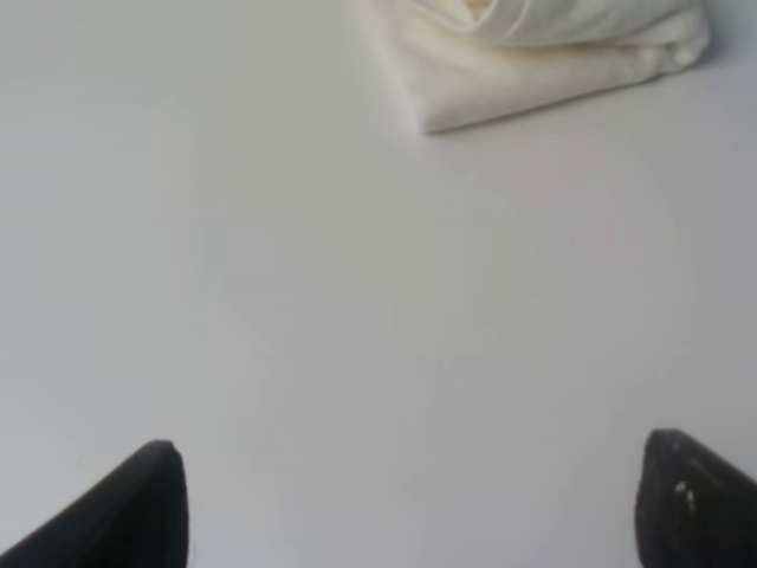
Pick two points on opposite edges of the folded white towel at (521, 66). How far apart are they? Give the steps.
Physical size ≈ 20.1 cm
Opposite edges: (387, 66), (687, 66)
Size in pixels = 687 − 387 = 300 px
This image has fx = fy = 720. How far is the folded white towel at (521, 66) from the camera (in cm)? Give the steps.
Depth = focal length × physical size / size in pixels = 720 × 20.1 / 300 = 48.2 cm
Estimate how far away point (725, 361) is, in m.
0.405
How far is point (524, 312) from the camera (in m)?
0.424
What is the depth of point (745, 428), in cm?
38.8
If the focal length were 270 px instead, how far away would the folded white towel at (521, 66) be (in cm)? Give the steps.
Depth = focal length × physical size / size in pixels = 270 × 20.1 / 300 = 18.1 cm
